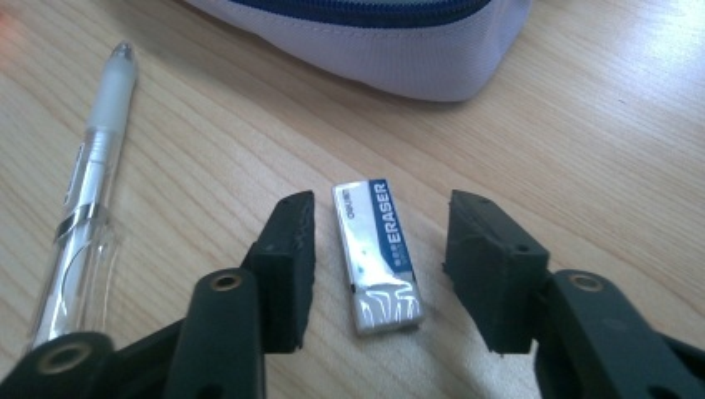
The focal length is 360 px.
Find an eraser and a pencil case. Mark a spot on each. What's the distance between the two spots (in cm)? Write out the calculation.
Eraser: pixel (388, 310), depth: about 9.3 cm
Pencil case: pixel (421, 49), depth: about 11.5 cm
Difference in the image plane: about 7.7 cm
Depth difference = 11.5 - 9.3 = 2.2 cm
Distance = sqrt(difference in the image plane^2 + depth difference^2) = sqrt(7.7^2 + 2.2^2) = 8.0 cm
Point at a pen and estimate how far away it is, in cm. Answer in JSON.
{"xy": [72, 303], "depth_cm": 9.9}
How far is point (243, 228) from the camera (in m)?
0.116
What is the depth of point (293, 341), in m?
0.072
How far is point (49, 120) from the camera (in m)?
0.140
